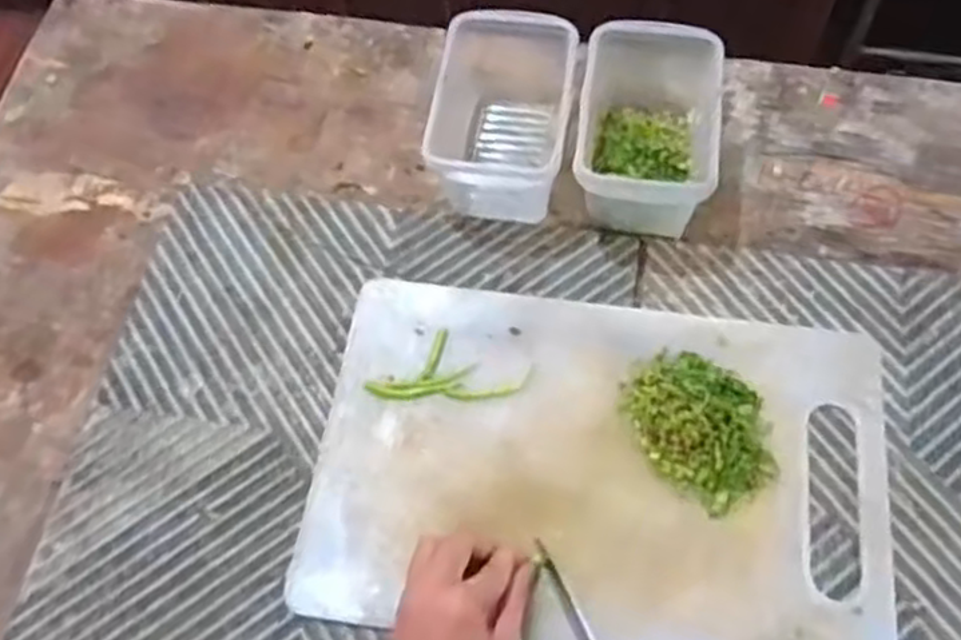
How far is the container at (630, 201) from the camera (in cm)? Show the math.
Edge pixels: (650, 21), (650, 236)
True size ≈ 17.2 cm
Size in the image = 236 − 21 = 215 px
Focal length ≈ 870 px
Distance = focal length × true size / size in the image = 870 × 17.2 / 215 = 69.6 cm
